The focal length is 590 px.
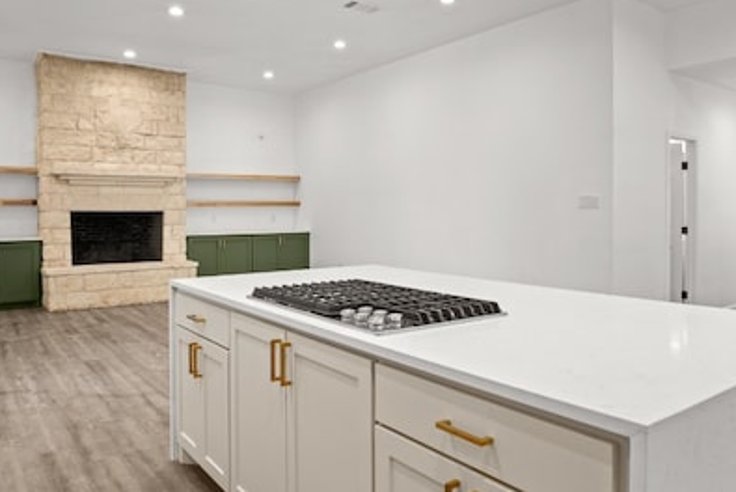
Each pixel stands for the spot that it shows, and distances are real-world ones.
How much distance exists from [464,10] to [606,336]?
4.88 meters

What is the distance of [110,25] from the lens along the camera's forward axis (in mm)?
6222

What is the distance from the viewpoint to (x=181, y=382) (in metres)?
2.83

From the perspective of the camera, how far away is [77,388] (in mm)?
4168

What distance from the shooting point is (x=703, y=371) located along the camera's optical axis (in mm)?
1197

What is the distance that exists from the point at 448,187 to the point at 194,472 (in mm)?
4781

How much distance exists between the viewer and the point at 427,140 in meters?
7.21

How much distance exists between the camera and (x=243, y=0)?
218 inches

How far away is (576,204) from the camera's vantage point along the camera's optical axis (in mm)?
5503

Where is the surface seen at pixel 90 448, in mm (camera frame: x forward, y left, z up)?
(3142, 1427, -1033)

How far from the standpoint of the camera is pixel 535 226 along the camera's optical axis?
5.89 m

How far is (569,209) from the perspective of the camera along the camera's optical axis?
5566 millimetres

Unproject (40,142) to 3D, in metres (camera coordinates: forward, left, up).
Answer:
(7.48, 4.15, 1.32)

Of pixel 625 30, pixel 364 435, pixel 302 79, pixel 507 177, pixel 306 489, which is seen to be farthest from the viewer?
pixel 302 79

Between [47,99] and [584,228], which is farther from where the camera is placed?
[47,99]

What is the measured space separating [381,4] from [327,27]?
97 cm

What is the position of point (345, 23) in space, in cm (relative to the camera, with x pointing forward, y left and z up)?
(619, 24, 240)

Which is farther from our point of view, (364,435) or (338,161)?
(338,161)

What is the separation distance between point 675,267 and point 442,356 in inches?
244

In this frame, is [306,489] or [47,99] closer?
[306,489]

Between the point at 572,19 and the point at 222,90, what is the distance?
5.87 metres

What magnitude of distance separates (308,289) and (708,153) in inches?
238

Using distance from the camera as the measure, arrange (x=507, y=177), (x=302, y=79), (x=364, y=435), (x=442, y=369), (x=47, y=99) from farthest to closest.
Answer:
1. (x=302, y=79)
2. (x=47, y=99)
3. (x=507, y=177)
4. (x=364, y=435)
5. (x=442, y=369)
